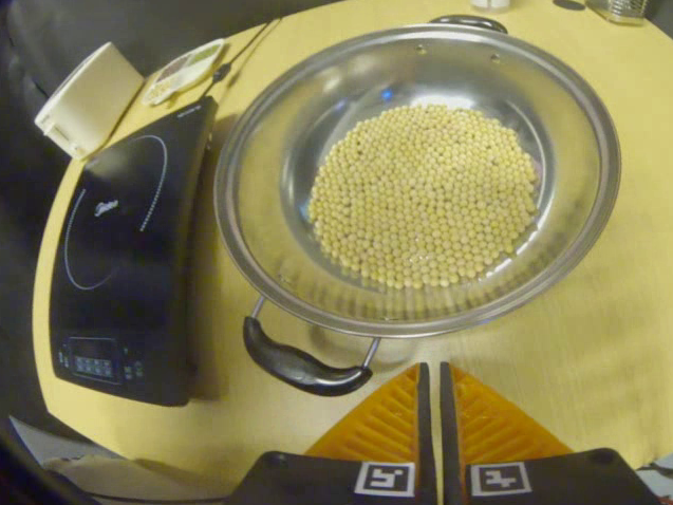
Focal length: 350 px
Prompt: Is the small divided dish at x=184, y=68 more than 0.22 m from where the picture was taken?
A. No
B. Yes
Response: B

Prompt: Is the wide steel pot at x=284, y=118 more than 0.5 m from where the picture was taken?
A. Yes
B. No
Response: B

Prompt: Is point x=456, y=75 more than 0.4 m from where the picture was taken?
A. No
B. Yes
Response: A

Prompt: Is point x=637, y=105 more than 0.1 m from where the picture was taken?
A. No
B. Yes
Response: B

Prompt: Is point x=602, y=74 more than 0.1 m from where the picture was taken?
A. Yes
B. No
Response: A

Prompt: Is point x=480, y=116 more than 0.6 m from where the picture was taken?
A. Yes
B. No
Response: B

